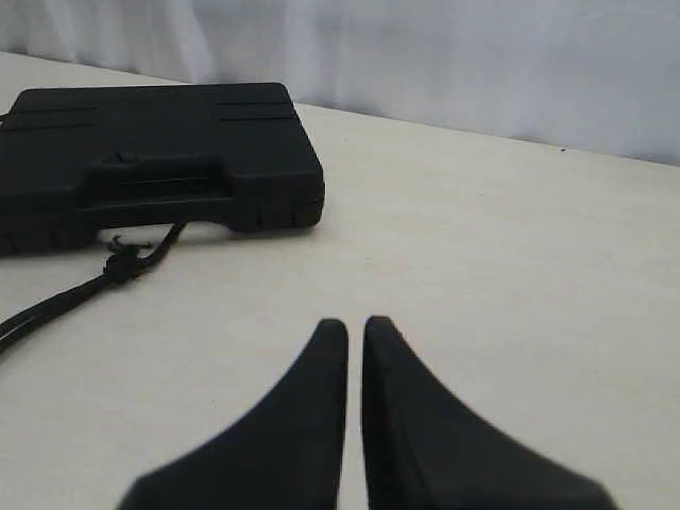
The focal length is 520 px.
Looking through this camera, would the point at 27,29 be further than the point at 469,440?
Yes

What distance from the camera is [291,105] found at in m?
0.55

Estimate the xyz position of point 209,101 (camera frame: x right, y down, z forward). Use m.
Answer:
(-0.131, -0.134, 0.532)

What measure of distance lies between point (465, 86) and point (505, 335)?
38.2cm

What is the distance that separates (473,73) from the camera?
65.0 cm

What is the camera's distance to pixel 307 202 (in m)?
0.44

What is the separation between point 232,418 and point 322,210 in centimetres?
23.9

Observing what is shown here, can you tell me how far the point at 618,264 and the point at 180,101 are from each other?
1.451 ft

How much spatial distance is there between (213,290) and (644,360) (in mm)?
316

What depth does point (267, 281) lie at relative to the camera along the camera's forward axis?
0.41 metres

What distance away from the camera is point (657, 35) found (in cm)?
57.9

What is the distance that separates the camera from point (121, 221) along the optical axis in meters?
0.41

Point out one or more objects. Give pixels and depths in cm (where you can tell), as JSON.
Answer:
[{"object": "case", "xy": [149, 149], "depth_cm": 43.6}, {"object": "cord", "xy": [64, 302]}]

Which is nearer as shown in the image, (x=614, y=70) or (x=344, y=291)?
(x=344, y=291)

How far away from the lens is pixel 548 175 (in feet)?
1.99

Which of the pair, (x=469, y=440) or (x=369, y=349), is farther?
(x=369, y=349)

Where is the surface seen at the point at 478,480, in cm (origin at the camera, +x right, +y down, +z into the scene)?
(1.5, 2.6, 5.6)

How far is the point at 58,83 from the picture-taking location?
695mm
